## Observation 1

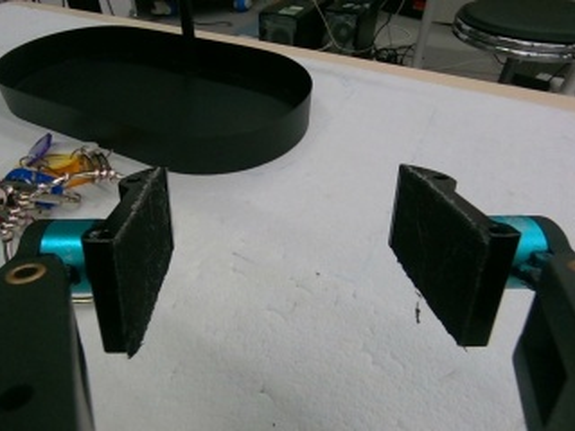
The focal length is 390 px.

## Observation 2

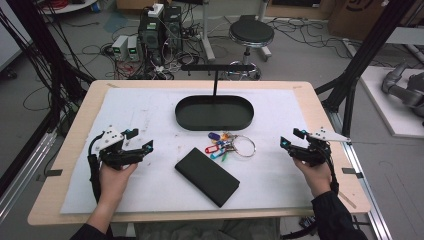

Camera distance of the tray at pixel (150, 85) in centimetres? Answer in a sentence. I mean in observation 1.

Seen from the camera, the tray at pixel (150, 85) lies at a depth of 36.0cm.

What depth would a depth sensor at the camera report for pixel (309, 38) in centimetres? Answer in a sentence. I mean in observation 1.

The camera depth at pixel (309, 38) is 161.6cm.

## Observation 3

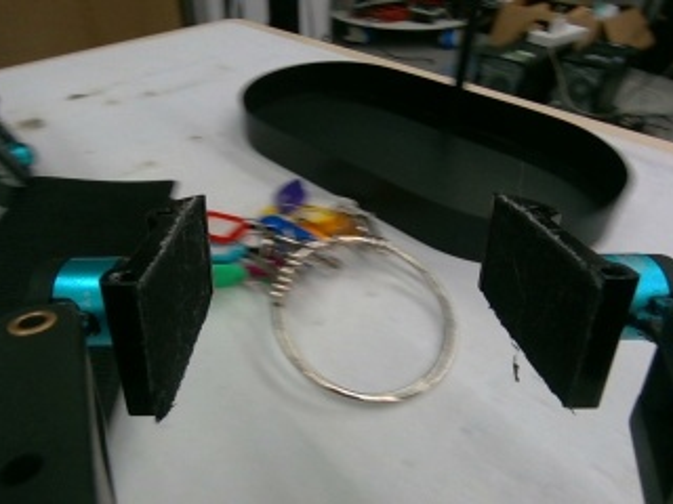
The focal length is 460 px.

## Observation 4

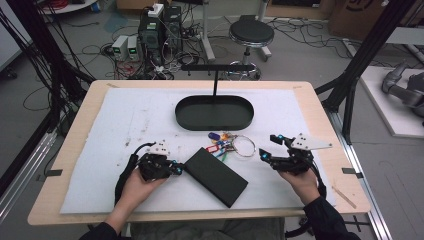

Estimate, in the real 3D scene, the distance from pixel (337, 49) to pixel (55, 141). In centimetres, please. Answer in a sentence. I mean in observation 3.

The distance separating pixel (337, 49) and pixel (55, 141) is roughly 35.1cm.

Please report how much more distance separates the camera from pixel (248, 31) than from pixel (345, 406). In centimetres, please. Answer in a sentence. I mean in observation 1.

The depth of pixel (248, 31) minus the depth of pixel (345, 406) comes out to 221.9cm.

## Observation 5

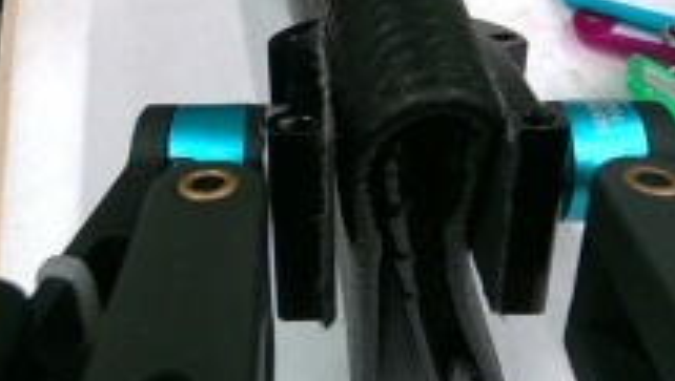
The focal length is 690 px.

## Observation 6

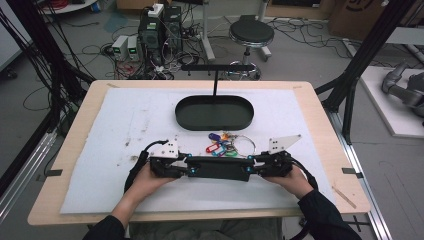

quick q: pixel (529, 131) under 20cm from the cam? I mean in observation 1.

nope

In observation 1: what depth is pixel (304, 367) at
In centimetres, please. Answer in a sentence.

The z-distance from the camera to pixel (304, 367) is 16.6cm.

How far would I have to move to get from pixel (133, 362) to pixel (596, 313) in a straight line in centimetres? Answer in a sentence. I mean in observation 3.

Pixel (596, 313) lies at a distance from pixel (133, 362) of about 7.4cm.

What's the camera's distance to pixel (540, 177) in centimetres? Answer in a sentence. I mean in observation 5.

Pixel (540, 177) has a depth from the camera of 8.5cm.

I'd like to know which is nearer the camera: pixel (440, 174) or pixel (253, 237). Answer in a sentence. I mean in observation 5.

Pixel (440, 174) and pixel (253, 237) differ in depth, and the closer of them is pixel (253, 237).

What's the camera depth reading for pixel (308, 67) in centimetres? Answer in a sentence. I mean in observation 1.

Pixel (308, 67) lies at roughly 39.9cm from the camera.

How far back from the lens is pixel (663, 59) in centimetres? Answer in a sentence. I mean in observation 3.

The camera sees pixel (663, 59) at a depth of 232.1cm.

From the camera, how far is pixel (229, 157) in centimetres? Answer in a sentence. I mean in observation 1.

In camera coordinates, pixel (229, 157) has a depth of 25.3cm.

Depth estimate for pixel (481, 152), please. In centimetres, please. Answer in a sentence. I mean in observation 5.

The distance from the camera to pixel (481, 152) is 8.8cm.

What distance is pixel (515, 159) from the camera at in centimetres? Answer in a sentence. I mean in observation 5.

The picture puts pixel (515, 159) at a depth of 8.4cm.

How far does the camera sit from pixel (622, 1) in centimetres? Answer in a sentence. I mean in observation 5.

Pixel (622, 1) has a depth from the camera of 18.4cm.

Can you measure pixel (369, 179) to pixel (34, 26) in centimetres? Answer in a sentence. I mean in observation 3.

The vector from pixel (369, 179) to pixel (34, 26) has a length of 180.3cm.

